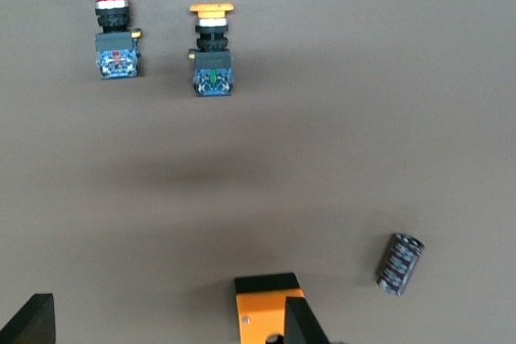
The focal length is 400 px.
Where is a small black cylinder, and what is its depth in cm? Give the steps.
Location: (400, 264)
Edges: (384, 290), (410, 236)
Apparent span = sqrt((410 - 384)^2 + (290 - 236)^2) = 60 px
Real span: about 6.7 cm
Distance = focal length * real span / apparent span = 400 * 6.7 / 60 = 44.7 cm
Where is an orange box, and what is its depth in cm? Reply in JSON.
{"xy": [268, 336], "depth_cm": 40.6}
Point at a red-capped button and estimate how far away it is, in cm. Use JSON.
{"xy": [115, 34], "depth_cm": 34.2}
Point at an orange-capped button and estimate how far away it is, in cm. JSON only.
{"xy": [212, 49], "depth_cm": 35.0}
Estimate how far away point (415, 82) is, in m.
0.385
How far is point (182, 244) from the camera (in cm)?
44.3
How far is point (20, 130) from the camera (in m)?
0.398
